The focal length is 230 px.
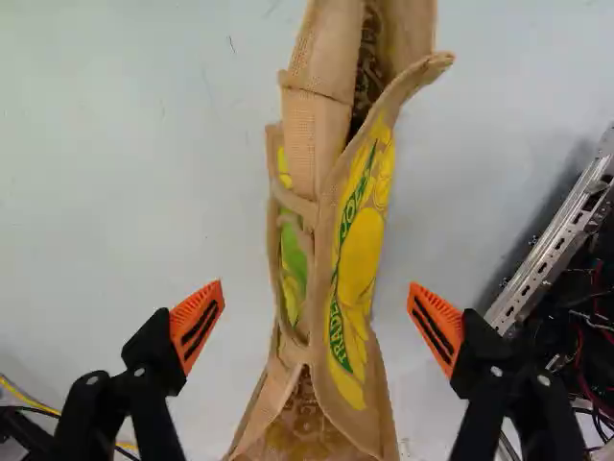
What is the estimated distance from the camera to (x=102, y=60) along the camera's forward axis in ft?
1.24

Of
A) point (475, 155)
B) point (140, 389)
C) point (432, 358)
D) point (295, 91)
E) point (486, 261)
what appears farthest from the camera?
point (432, 358)

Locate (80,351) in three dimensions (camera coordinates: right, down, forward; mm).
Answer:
(-642, 306, 603)

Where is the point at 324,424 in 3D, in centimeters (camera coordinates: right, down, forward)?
(1.0, 23.0, 28.3)

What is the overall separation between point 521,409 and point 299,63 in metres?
0.22

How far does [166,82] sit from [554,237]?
2.417ft

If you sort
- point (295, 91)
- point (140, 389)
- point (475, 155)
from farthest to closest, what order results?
point (475, 155), point (295, 91), point (140, 389)

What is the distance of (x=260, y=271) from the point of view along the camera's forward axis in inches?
19.91

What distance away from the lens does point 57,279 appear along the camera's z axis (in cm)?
52.8

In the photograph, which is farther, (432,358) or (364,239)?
(432,358)

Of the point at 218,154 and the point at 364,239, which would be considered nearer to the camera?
the point at 364,239

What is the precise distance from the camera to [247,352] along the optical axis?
581 mm

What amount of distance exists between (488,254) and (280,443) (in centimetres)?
50.7

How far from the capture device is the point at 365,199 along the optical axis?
0.32 m

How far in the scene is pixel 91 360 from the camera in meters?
0.61

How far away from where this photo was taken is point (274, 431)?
0.26 metres

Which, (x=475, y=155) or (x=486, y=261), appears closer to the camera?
(x=475, y=155)

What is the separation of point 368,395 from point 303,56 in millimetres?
346

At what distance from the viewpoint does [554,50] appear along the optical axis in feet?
1.17

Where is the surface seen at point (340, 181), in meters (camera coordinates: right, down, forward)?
(0.018, -0.043, 0.170)

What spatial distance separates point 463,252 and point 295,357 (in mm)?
434

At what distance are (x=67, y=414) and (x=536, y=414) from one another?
0.19 metres

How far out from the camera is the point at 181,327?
0.419 ft
